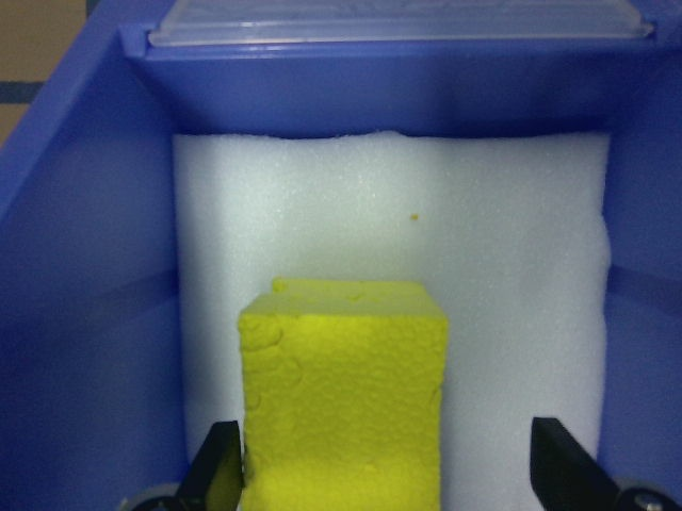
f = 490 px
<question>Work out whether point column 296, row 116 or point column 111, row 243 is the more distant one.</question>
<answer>point column 296, row 116</answer>
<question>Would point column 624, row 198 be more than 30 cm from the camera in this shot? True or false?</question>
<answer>false</answer>
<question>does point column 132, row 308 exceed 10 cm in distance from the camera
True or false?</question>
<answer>true</answer>
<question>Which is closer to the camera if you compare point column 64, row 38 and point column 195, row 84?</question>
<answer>point column 195, row 84</answer>
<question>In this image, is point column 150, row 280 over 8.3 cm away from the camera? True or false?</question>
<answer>true</answer>
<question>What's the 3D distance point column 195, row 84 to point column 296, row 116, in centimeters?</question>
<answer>3.7</answer>
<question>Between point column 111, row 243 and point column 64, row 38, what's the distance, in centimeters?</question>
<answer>13.0</answer>
